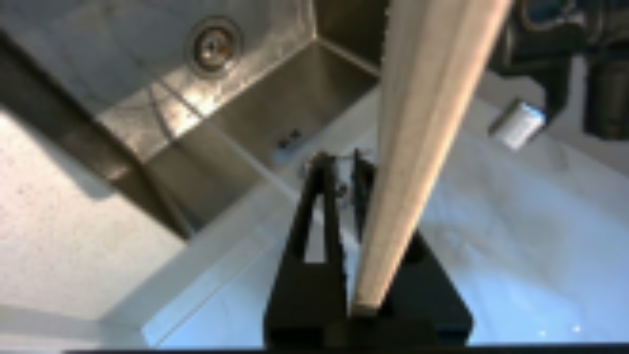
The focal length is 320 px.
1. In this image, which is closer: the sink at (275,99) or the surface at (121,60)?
surface at (121,60)
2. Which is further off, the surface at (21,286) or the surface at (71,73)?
surface at (71,73)
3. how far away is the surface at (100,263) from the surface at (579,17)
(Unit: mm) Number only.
543
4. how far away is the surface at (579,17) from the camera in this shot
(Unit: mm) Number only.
232
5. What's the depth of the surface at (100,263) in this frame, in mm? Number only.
395
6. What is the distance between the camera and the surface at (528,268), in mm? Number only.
543
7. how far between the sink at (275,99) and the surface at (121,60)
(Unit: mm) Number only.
283
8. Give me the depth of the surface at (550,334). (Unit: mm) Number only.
489
